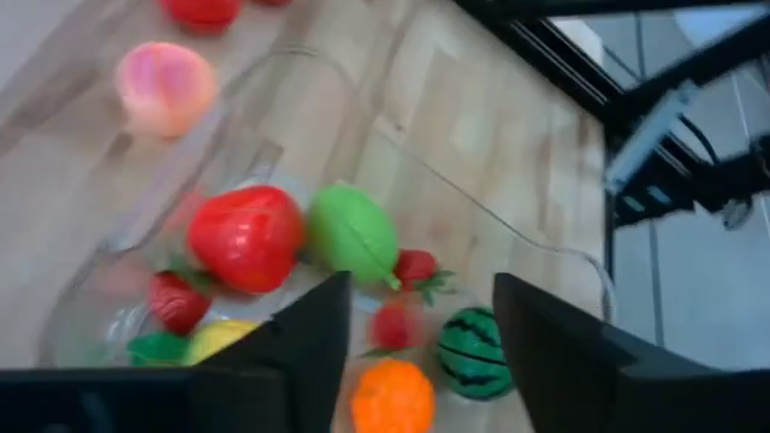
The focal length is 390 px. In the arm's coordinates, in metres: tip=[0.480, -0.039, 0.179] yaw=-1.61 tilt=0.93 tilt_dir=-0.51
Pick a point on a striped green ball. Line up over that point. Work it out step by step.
Striped green ball: pixel (473, 353)
Spot straight below the gripper: (267, 350)
Error right in the image ≈ 0.119 m
Error up in the image ≈ 0.002 m
Image right, in the arm's axes = (cos(yaw), sin(yaw)) = (cos(-1.61), sin(-1.61)) = (-0.039, -0.999)
Image up, in the arm's axes = (-sin(yaw), cos(yaw)) = (0.999, -0.039)
Move = error right × image right + error up × image up = 0.119 × (-0.039, -0.999) + 0.002 × (0.999, -0.039) = (-0.003, -0.119) m
New position = tip + move = (0.480, -0.039) + (-0.003, -0.119) = (0.477, -0.158) m
Distance to move = √((-0.003)² + (-0.119)²) = 0.119 m
Already lined up (within 0.02 m)? 0.119 ≥ 0.02, so no
